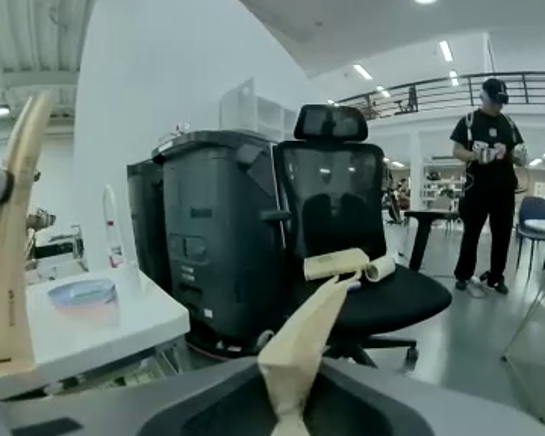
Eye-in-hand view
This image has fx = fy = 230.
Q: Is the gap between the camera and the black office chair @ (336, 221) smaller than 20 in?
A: No.
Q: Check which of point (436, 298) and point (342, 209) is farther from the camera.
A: Point (342, 209).
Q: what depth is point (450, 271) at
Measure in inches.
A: Around 72.2 in.
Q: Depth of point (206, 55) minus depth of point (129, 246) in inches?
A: Around 42.9 in.
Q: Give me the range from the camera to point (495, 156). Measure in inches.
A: Around 43.8 in.
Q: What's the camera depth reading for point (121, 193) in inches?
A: Around 40.2 in.
